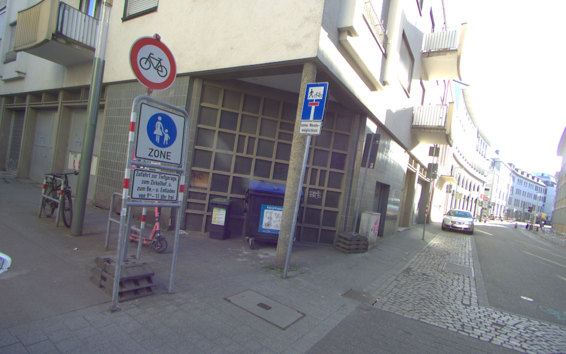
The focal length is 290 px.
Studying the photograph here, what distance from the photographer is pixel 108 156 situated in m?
8.66

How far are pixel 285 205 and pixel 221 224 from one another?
160 cm

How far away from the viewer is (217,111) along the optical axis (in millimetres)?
7102

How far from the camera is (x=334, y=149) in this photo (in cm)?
779

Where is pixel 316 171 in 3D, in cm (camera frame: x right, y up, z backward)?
(86, 34, -773)

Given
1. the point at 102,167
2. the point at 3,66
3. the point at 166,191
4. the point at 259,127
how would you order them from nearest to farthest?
the point at 166,191, the point at 259,127, the point at 102,167, the point at 3,66

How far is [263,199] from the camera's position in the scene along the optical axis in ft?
20.5

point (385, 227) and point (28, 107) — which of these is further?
point (28, 107)

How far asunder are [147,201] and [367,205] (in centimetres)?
699

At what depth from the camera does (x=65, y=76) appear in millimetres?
10512

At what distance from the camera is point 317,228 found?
7721 millimetres

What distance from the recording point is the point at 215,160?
7.17 metres

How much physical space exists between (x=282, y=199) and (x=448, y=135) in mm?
8843

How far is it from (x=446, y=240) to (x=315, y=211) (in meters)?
9.09

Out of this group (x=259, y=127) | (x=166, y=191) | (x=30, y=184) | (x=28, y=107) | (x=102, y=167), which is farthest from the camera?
(x=28, y=107)

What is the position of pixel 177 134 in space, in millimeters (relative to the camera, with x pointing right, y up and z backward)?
(-1255, 570, -3433)

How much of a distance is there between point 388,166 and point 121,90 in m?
8.91

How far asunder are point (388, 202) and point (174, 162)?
928 centimetres

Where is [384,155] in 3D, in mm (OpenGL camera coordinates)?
(3361, 938, -9738)

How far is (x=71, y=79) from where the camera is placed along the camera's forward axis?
10.3 meters

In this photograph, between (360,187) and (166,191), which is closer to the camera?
(166,191)

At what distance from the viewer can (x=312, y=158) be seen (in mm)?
7599

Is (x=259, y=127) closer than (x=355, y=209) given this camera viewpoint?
Yes
